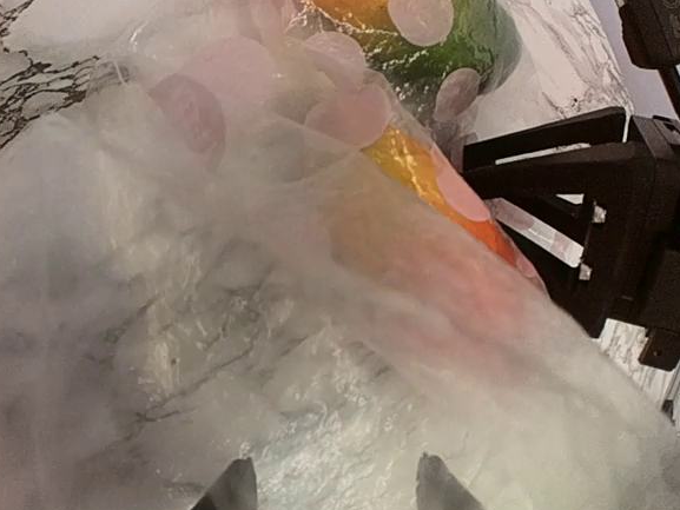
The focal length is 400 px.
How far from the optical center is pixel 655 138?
0.11 meters

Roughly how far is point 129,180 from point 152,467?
87 mm

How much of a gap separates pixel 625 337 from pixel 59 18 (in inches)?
16.83

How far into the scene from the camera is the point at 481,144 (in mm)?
175

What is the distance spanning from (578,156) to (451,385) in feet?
0.34

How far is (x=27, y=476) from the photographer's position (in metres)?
0.08

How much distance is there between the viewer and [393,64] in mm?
140

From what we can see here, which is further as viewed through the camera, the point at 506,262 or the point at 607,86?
the point at 607,86

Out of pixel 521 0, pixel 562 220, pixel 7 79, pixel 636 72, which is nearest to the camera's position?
pixel 7 79

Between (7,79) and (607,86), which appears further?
(607,86)

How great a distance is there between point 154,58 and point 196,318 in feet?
0.29

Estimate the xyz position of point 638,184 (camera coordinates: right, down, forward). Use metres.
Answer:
(0.081, -0.020, 0.086)

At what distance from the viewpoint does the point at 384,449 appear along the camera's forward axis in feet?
0.47

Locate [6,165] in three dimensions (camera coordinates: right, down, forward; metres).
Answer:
(-0.098, -0.028, 0.087)

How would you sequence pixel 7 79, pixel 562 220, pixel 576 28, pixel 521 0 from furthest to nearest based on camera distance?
pixel 576 28, pixel 521 0, pixel 562 220, pixel 7 79

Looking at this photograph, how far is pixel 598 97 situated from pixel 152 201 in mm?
404

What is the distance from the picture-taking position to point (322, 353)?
0.440 feet

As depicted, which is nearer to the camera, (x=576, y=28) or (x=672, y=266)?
(x=672, y=266)

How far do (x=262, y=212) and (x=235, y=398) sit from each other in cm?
6.1

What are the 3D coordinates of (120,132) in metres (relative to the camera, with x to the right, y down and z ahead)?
(-0.067, -0.038, 0.107)

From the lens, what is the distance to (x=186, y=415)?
108 millimetres

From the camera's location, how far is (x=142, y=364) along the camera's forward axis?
103mm

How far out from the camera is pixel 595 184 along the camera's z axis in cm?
9.7
